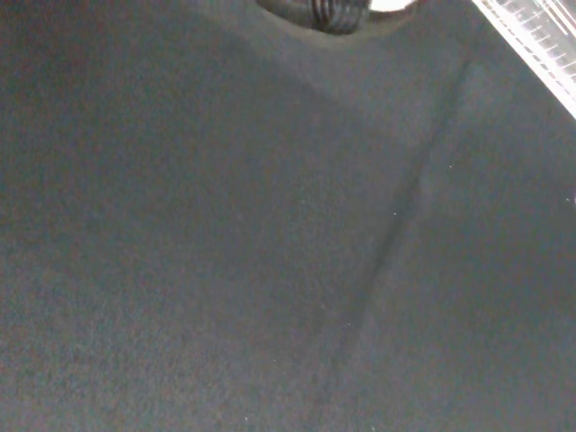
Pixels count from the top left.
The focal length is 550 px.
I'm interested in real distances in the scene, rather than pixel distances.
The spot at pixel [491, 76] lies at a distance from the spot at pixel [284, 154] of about 0.131 m.
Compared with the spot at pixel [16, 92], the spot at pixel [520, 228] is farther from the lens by 0.104 m.
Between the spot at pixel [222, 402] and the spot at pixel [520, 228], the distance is 0.196 m.
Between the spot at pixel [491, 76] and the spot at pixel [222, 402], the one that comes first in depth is the spot at pixel [222, 402].
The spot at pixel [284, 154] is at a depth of 0.266 m.
